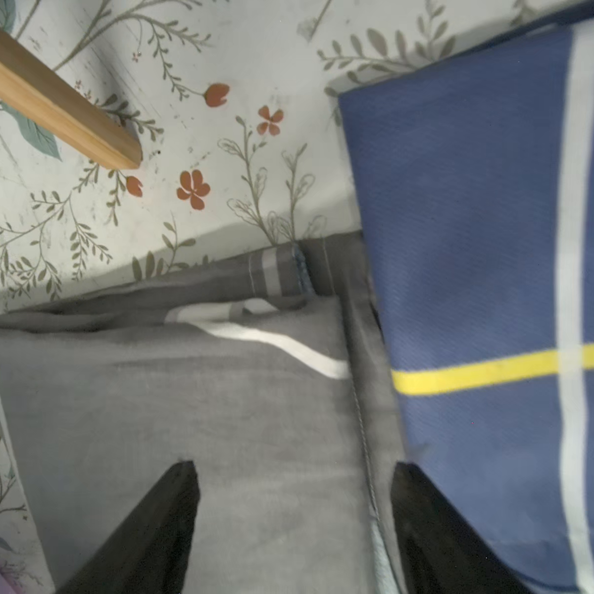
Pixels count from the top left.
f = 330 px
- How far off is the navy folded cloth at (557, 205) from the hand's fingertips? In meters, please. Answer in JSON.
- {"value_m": 0.118}
